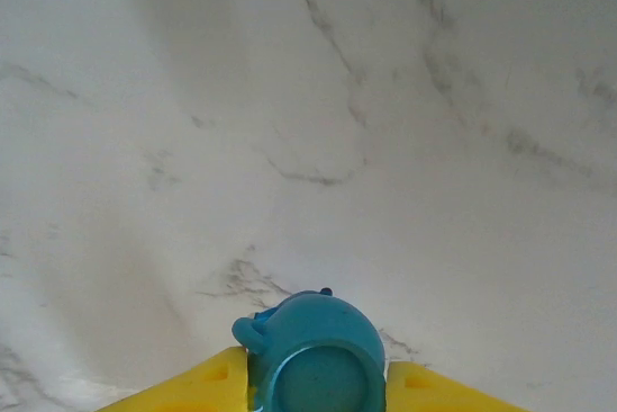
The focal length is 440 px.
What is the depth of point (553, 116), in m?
0.138
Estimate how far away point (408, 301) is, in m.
0.142
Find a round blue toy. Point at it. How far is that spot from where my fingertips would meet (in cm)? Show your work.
Where the fingertips would meet: at (319, 382), depth ≈ 9.3 cm
Round blue toy: at (315, 363), depth ≈ 8.3 cm
Ahead = object depth - fingertip depth = 8.3 - 9.3 = -1.0 cm
Right of the fingertips ≈ -0.1 cm
Down from the fingertips ≈ -0.8 cm
Distance = sqrt(ahead^2 + right^2 + down^2) = sqrt((-1.0)^2 + (-0.1)^2 + (-0.8)^2) = 1.3 cm
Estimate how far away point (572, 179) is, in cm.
14.1
